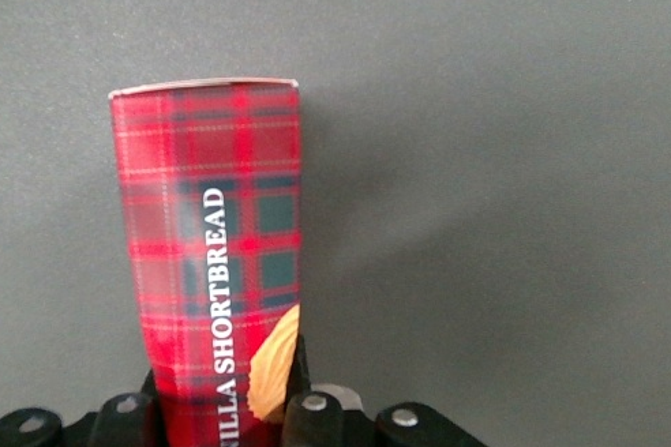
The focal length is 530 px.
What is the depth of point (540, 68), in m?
0.21
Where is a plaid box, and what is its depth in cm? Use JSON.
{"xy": [207, 149], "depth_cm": 10.7}
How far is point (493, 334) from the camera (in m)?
0.23
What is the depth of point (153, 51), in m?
0.21
